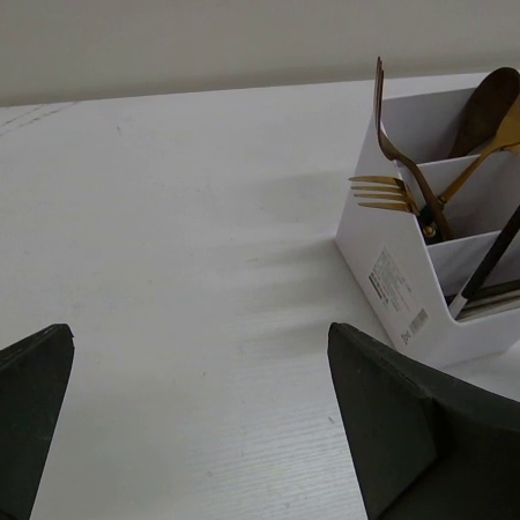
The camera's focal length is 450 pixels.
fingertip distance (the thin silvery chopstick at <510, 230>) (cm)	24
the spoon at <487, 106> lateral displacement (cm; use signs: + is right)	+20
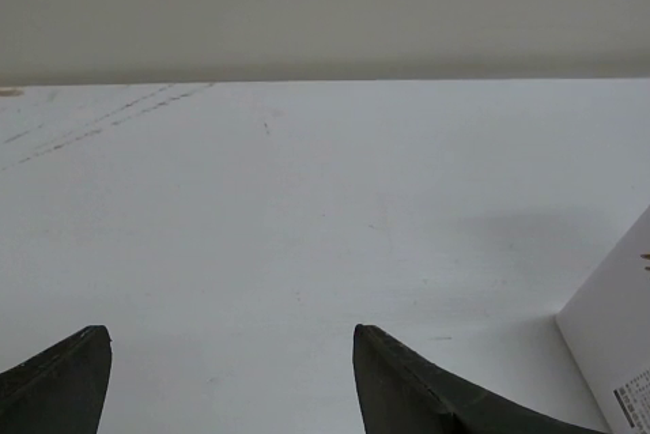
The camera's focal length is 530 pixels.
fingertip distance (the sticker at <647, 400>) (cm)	25
